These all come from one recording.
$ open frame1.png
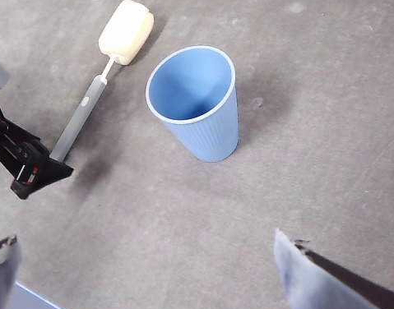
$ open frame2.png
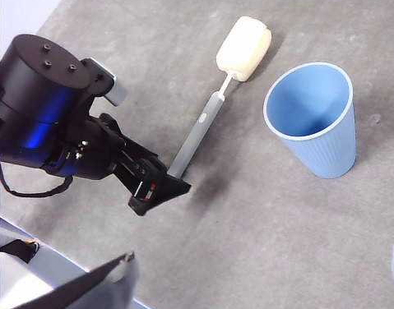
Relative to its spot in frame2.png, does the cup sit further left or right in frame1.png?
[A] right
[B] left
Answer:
[B] left
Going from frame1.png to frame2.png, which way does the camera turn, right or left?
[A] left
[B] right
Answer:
[A] left
